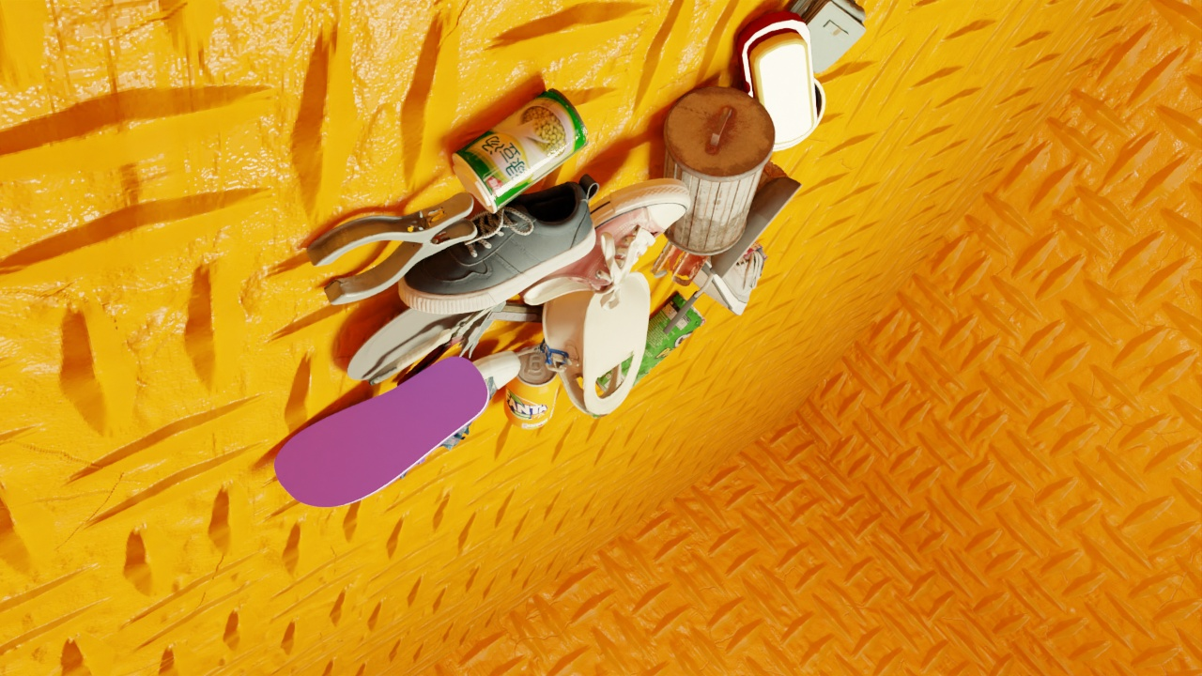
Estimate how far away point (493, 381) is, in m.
1.123
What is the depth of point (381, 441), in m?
1.024
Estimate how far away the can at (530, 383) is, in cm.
131.4
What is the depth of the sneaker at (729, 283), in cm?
151.8
